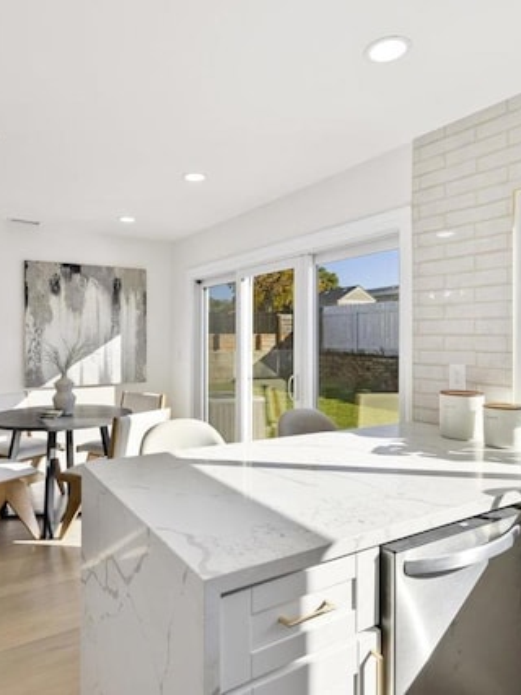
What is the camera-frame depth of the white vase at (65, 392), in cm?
366.6
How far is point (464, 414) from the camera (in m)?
2.05
